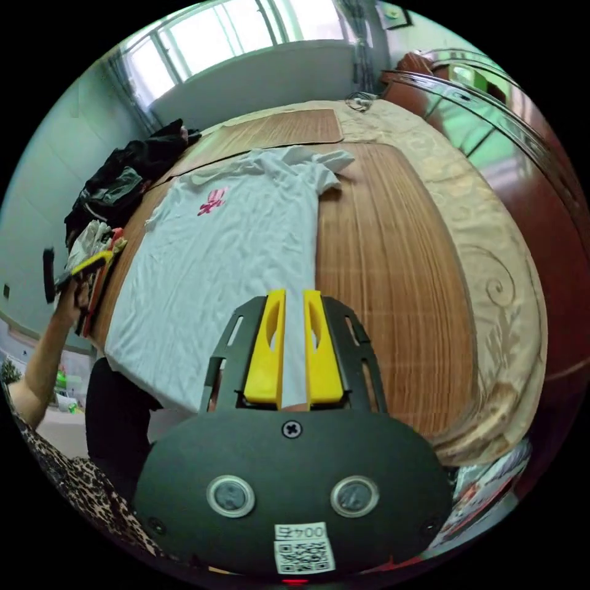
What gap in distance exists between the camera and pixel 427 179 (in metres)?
0.348

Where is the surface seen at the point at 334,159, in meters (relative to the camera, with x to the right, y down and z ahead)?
(0.112, -0.412, 0.400)

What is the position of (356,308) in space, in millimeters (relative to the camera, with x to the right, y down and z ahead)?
(99, 13, 276)

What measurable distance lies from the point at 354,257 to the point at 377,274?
0.053 meters

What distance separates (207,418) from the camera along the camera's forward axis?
4.6 cm

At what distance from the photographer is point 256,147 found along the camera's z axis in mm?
557

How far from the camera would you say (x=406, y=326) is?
25.0 centimetres

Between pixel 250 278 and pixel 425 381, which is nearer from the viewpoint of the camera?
pixel 425 381

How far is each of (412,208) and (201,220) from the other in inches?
22.48

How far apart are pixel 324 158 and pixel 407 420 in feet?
2.177

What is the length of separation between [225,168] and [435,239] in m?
0.688

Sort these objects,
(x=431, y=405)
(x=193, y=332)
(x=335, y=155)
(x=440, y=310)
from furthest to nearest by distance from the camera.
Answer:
(x=335, y=155)
(x=193, y=332)
(x=440, y=310)
(x=431, y=405)

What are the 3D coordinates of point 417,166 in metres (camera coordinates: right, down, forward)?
(0.396, -0.437, 0.375)

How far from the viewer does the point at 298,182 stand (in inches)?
16.23

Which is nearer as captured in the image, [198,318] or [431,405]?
[431,405]

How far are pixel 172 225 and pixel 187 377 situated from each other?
1.608ft

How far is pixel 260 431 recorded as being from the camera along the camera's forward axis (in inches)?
1.75

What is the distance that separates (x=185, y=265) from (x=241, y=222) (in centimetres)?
18.0

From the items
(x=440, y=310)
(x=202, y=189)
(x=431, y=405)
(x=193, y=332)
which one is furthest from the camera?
(x=202, y=189)

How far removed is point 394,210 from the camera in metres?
0.335

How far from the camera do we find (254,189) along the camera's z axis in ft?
1.434

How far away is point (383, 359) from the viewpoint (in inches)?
9.44

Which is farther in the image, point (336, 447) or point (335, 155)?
point (335, 155)
